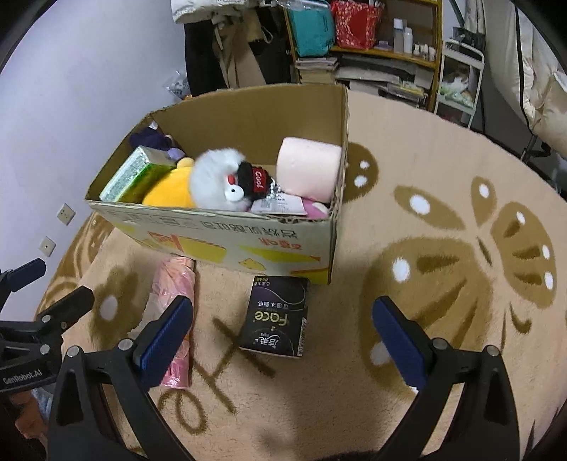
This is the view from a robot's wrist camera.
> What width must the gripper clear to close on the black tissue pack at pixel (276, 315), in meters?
About 0.048 meters
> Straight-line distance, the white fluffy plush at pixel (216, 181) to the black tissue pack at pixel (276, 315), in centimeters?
About 10.9 centimeters
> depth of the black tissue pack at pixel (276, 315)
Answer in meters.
About 0.158 meters
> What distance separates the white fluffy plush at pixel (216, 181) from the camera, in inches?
About 5.9 inches
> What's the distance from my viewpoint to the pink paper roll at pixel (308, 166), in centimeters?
About 16.4 centimeters
